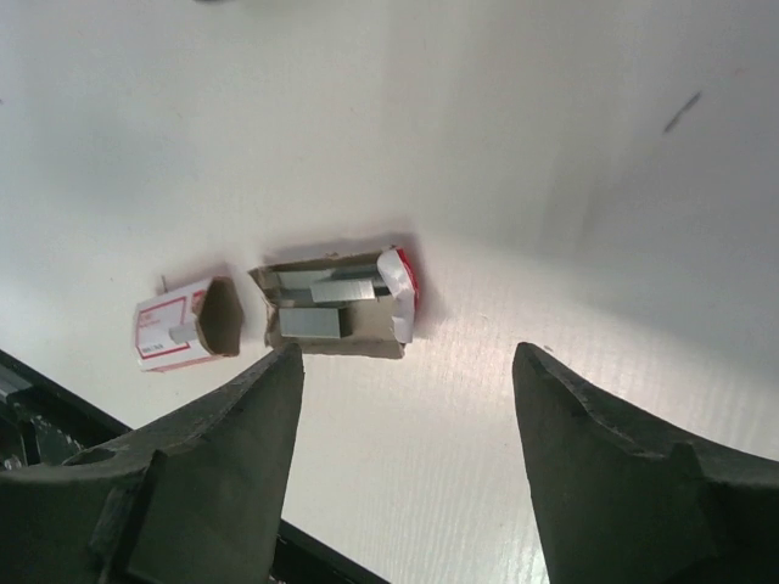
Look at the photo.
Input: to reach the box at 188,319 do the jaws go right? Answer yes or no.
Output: No
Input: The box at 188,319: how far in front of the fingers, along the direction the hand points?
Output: 6.4 cm
